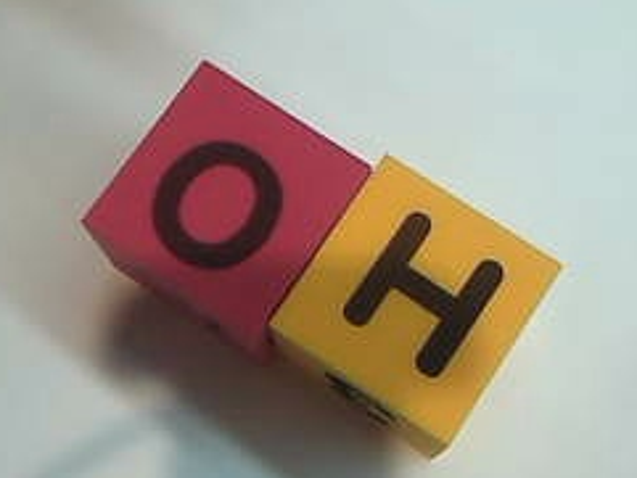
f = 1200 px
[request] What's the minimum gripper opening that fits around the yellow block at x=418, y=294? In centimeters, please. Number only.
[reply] 4.8
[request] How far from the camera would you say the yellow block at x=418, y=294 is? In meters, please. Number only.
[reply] 0.277
